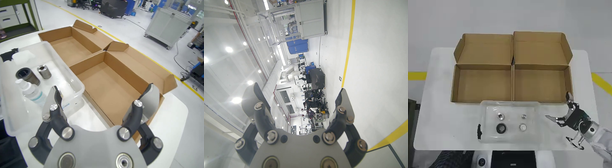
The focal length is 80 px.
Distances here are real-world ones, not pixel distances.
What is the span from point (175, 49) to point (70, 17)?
3734 millimetres

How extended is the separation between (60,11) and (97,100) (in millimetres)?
3993

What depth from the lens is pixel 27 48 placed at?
0.959 ft

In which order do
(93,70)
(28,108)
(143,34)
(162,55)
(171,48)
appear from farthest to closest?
(143,34) > (171,48) > (162,55) > (93,70) > (28,108)

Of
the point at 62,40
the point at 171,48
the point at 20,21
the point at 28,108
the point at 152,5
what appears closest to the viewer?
the point at 28,108

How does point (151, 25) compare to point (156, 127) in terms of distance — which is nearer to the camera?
point (156, 127)

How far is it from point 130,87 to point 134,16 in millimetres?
5582

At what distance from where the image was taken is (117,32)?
2283 millimetres

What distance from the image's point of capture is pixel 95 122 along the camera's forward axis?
10.09 inches

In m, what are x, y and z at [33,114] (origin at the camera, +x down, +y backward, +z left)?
(0.113, -0.249, 0.216)

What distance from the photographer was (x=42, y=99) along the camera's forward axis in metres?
0.233

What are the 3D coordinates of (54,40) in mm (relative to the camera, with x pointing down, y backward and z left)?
(-269, -484, 280)

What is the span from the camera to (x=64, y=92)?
0.307 meters

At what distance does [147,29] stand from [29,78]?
329.6 centimetres

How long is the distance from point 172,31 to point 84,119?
3213mm

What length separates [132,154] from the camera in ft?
0.151

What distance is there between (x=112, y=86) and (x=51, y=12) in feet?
12.593

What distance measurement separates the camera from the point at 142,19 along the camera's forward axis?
3921 mm

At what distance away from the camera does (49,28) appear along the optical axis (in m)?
1.826

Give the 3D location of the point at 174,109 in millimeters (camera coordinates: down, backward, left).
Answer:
(129, -320, -354)

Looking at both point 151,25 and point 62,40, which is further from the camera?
point 151,25

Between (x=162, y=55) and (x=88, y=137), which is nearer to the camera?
(x=88, y=137)

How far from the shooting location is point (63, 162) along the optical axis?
0.043m
